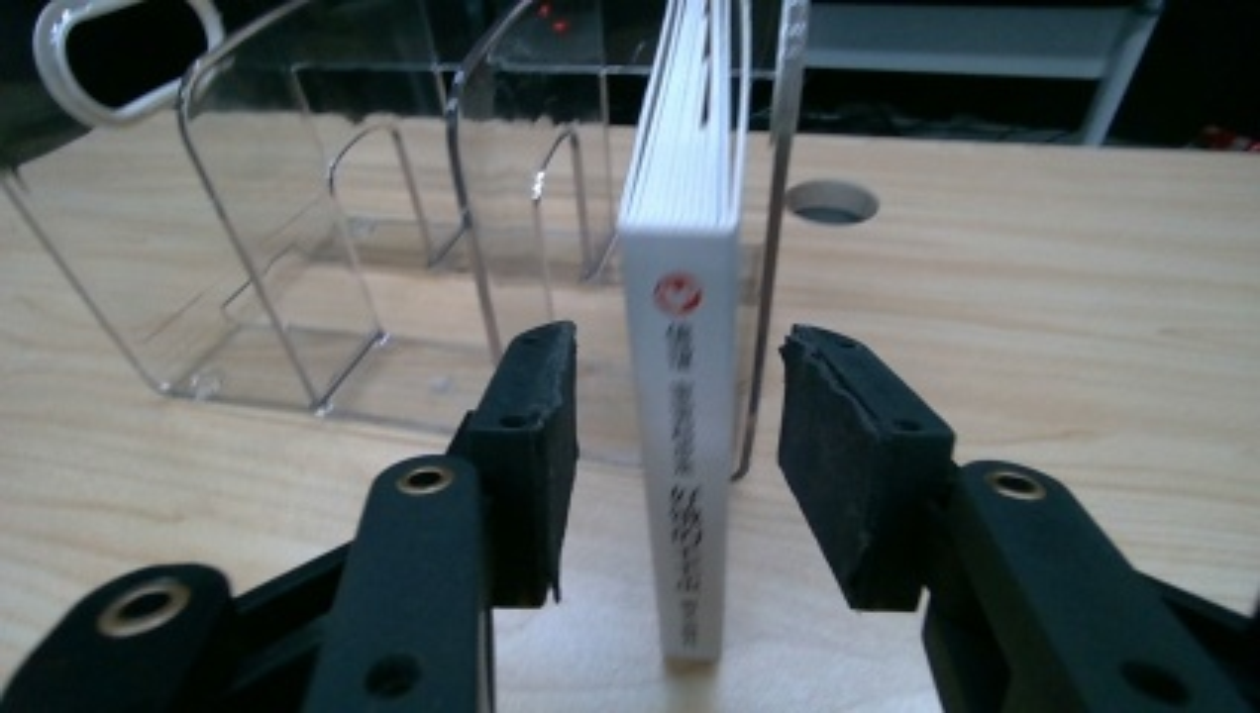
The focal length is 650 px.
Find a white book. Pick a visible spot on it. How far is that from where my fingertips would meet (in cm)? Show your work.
Where the fingertips would meet: at (680, 394), depth ≈ 11.2 cm
White book: at (679, 322), depth ≈ 9.8 cm
Ahead = object depth - fingertip depth = 9.8 - 11.2 = -1.4 cm
Right of the fingertips ≈ -0.1 cm
Down from the fingertips ≈ -1.2 cm
Distance = √(ahead² + right² + down²) = √((-1.4)² + (-0.1)² + (-1.2)²) = 1.8 cm
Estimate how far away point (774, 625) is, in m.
0.179
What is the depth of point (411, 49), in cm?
26.9
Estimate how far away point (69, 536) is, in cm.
21.6
